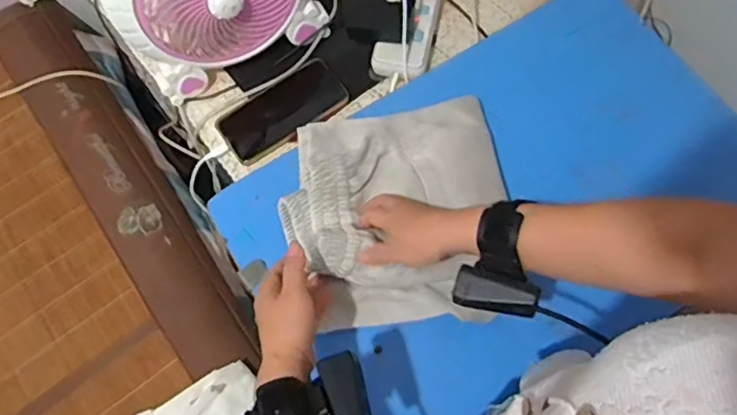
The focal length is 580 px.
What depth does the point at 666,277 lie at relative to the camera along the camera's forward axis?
40.1 cm

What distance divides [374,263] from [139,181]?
0.655 meters

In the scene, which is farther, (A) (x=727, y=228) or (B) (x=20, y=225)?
(B) (x=20, y=225)

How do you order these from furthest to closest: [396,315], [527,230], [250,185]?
1. [250,185]
2. [396,315]
3. [527,230]

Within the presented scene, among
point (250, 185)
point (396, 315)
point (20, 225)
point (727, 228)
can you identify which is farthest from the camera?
point (20, 225)

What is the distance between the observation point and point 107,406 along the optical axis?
35.94 inches

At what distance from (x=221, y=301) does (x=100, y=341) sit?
0.659 ft

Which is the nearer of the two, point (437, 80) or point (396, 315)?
point (396, 315)

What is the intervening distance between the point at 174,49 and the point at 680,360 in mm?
616

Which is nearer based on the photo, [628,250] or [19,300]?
[628,250]

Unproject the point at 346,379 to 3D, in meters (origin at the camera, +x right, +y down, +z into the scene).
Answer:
(-0.018, 0.139, 0.469)

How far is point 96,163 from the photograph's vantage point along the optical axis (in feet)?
3.519

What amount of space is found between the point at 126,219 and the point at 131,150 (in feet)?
0.495

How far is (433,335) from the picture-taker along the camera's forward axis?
2.027 feet

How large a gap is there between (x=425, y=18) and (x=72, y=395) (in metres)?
0.792

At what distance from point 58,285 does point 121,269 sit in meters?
0.111

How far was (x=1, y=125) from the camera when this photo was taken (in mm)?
1092

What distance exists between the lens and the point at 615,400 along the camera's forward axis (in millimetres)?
263

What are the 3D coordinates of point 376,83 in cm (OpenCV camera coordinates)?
(1.1, -15.9, 74.4)

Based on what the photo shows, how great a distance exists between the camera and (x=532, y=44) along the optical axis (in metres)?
0.752

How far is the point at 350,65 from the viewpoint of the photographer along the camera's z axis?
781 millimetres

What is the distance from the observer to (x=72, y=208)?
41.03 inches

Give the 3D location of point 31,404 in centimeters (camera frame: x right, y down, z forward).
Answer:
(-54.1, 31.6, 92.8)
